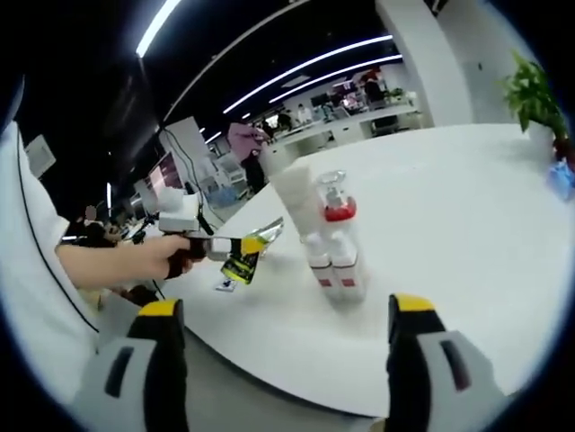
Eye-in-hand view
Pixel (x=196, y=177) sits 4028 millimetres from the camera.
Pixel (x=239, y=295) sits 346 millimetres from the camera.
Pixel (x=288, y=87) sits 4291 millimetres from the camera.
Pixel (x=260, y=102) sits 4608 millimetres from the camera.
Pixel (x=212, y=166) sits 3918 millimetres from the camera.
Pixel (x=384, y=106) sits 2974 millimetres from the camera.
